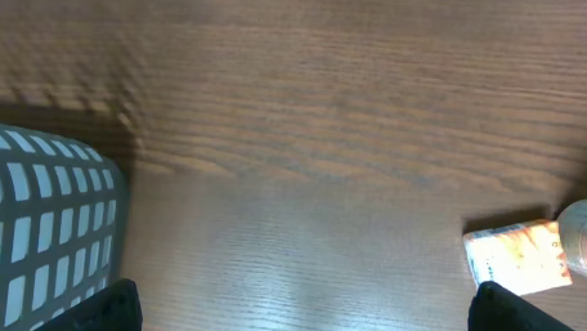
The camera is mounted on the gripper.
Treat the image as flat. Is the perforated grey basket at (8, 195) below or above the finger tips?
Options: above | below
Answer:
above
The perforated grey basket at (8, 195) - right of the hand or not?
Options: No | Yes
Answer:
No
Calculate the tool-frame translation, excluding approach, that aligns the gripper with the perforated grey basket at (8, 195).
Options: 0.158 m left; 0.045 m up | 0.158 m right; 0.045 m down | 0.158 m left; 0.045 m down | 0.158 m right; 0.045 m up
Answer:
0.158 m left; 0.045 m down
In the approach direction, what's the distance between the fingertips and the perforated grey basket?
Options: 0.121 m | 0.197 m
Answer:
0.121 m
